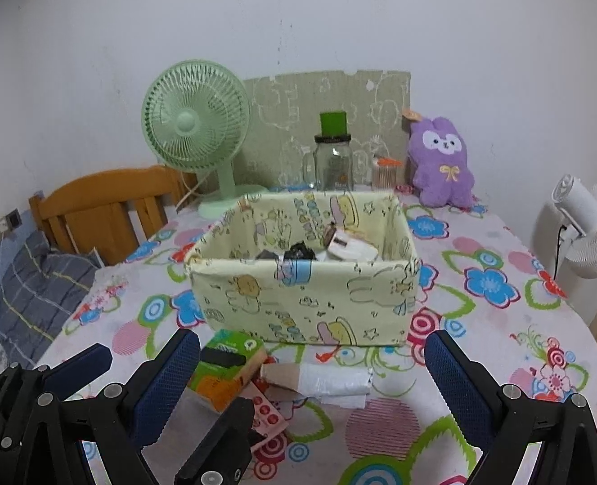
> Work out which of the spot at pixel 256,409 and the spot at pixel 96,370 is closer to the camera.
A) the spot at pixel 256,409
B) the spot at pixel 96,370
B) the spot at pixel 96,370
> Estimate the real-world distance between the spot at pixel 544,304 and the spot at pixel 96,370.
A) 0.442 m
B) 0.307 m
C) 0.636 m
A) 0.442 m
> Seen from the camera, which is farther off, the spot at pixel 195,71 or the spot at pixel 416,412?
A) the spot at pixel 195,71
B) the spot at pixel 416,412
A) the spot at pixel 195,71
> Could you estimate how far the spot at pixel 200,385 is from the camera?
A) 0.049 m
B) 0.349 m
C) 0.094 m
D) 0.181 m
D) 0.181 m
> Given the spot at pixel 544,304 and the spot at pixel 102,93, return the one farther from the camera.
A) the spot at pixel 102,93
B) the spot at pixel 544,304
A) the spot at pixel 102,93
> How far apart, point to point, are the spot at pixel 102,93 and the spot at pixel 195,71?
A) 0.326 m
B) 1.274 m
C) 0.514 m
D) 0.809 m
C) 0.514 m
